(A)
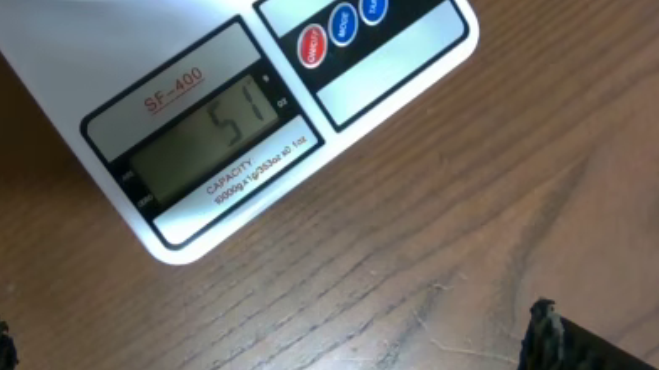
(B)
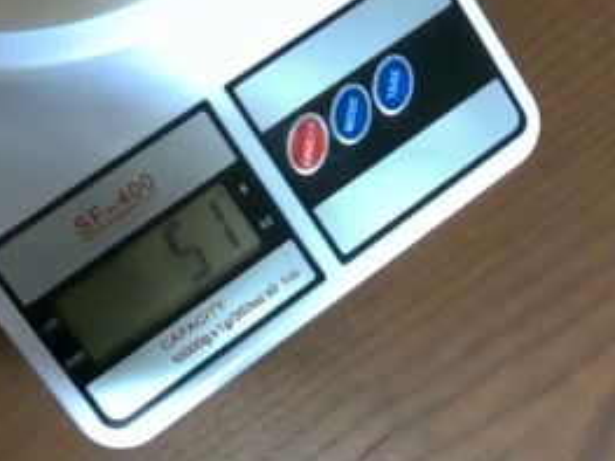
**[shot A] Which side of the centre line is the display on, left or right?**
left

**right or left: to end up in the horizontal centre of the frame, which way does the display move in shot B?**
right

